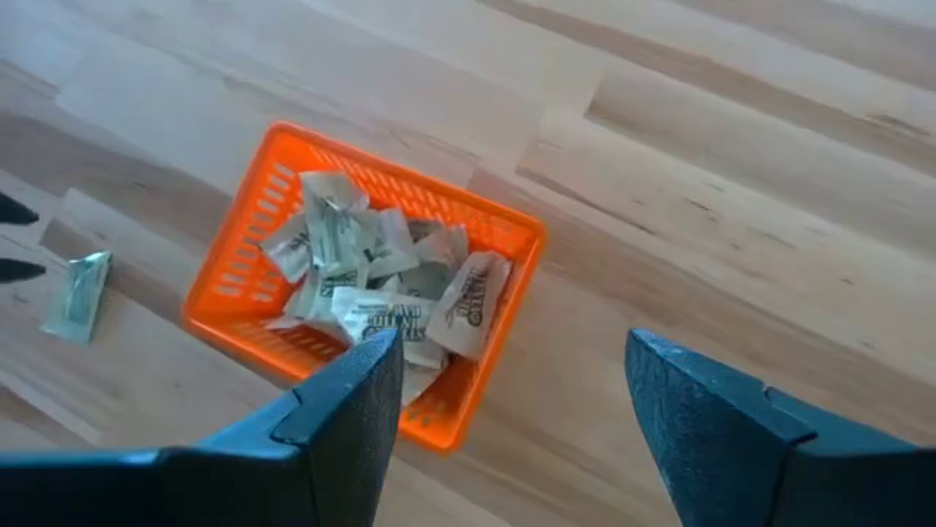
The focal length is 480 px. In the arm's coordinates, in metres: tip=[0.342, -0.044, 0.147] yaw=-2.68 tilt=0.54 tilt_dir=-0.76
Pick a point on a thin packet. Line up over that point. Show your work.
Thin packet: pixel (73, 309)
Going straight down, the gripper lands at: (552, 339)
Gap right in the picture ≈ -0.306 m
Gap up in the picture ≈ 0.018 m
Picture right, in the arm's axes = (cos(yaw), sin(yaw)) = (cos(-2.68), sin(-2.68)) = (-0.895, -0.445)
Picture up, in the arm's axes = (-sin(yaw), cos(yaw)) = (0.445, -0.895)
Move = gap right × picture right + gap up × picture up = -0.306 × (-0.895, -0.445) + 0.018 × (0.445, -0.895) = (0.282, 0.120) m
Target = tip + move = (0.342, -0.044) + (0.282, 0.120) = (0.624, 0.076) m
Length of the move = √(0.282² + 0.120²) = 0.306 m
Lined up already (within 0.02 m)? 0.306 ≥ 0.02, so no
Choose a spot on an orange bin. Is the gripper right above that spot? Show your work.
Orange bin: pixel (239, 294)
Going straight down, the gripper lands at: (552, 339)
Gap right in the picture ≈ -0.167 m
Gap up in the picture ≈ 0.024 m
Picture right, in the arm's axes = (cos(yaw), sin(yaw)) = (cos(-2.68), sin(-2.68)) = (-0.895, -0.445)
Picture up, in the arm's axes = (-sin(yaw), cos(yaw)) = (0.445, -0.895)
Move = gap right × picture right + gap up × picture up = -0.167 × (-0.895, -0.445) + 0.024 × (0.445, -0.895) = (0.160, 0.053) m
Target = tip + move = (0.342, -0.044) + (0.160, 0.053) = (0.502, 0.009) m
Length of the move = √(0.160² + 0.053²) = 0.169 m
Lined up (within 0.02 m)? 0.169 ≥ 0.02, so no
